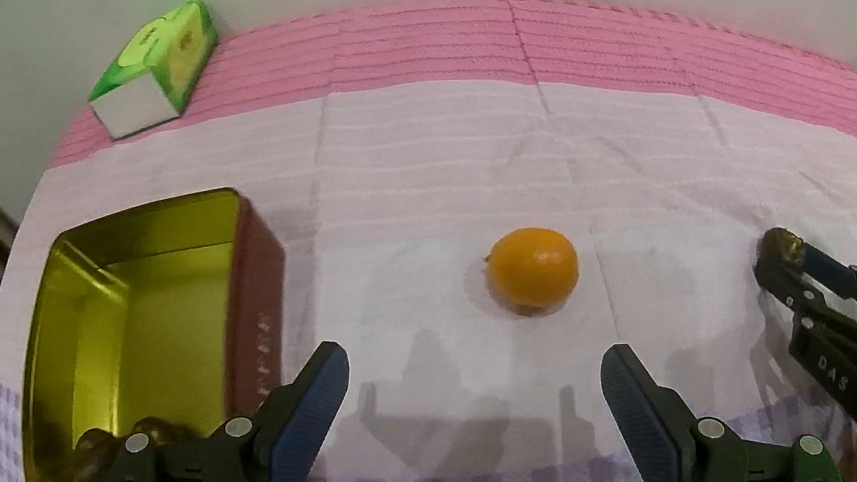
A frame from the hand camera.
how wide would u say the orange fruit @ (x=533, y=266) is
I'd put it at 40 millimeters.

Between the orange fruit @ (x=533, y=266) and the gold tin tray @ (x=157, y=315), what's the distance?
Close to 212 millimeters.

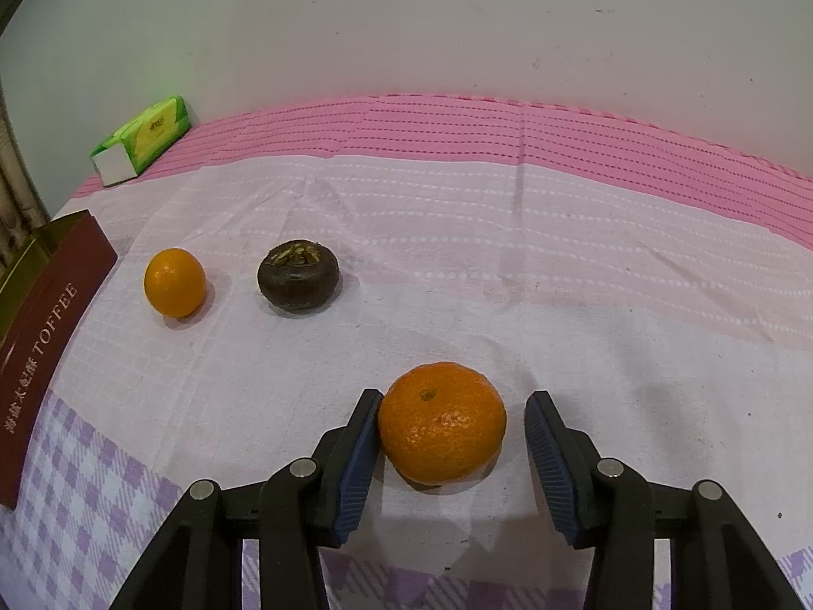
how wide would u say the dimpled orange mandarin @ (x=442, y=419) is
I'd put it at 37 millimeters.

Between the dimpled orange mandarin @ (x=442, y=419) and the tangerine @ (x=173, y=281), what's the distance?
Close to 144 millimeters.

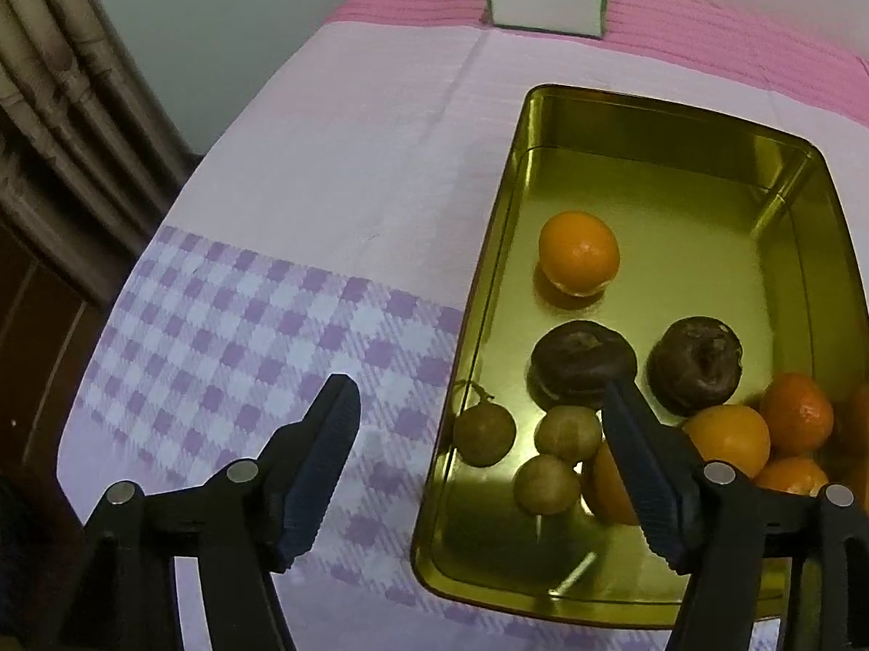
how wide would u say the orange @ (x=576, y=243) is
I'd put it at 36 millimeters.

Between the gold metal tray @ (x=725, y=217) and the cloth @ (x=321, y=246), what's the distance?
Close to 227 millimeters.

